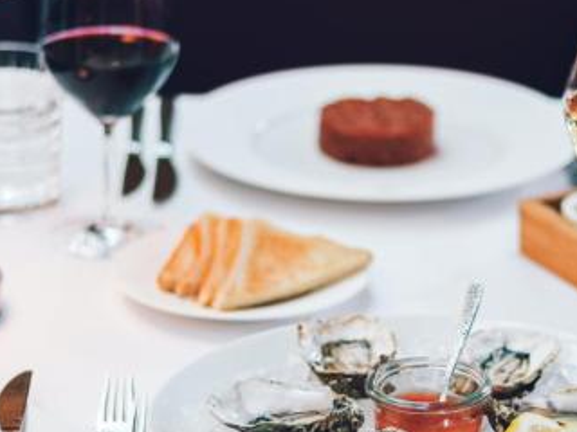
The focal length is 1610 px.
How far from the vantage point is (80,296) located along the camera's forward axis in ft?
4.98

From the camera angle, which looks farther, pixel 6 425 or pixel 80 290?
pixel 80 290

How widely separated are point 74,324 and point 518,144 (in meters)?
0.64

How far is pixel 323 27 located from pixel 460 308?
1.24 metres

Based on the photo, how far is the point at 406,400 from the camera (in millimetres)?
1097

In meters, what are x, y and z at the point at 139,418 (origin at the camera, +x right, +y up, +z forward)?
(-0.11, -0.15, 1.23)

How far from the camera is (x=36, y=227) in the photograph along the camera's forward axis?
1.68m

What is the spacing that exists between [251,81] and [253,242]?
57 centimetres

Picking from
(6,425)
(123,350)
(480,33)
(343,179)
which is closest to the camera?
(6,425)

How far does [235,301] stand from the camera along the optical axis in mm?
1445

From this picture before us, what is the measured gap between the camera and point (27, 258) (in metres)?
1.60

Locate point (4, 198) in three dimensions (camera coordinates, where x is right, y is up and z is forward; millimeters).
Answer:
(-298, 18, 1717)

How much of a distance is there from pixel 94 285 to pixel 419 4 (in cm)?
120

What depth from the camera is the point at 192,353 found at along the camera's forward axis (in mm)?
1399

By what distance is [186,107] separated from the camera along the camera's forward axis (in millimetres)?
1988

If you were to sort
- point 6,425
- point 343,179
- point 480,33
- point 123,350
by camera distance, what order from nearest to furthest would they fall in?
point 6,425 → point 123,350 → point 343,179 → point 480,33

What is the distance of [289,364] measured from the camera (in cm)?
125

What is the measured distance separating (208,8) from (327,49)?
205 millimetres

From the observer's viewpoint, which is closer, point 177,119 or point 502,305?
point 502,305

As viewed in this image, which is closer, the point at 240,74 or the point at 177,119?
the point at 177,119

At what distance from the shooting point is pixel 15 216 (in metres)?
1.71

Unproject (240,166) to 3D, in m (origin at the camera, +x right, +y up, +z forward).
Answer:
(-0.05, 0.05, 1.78)

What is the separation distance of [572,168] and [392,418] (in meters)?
0.82
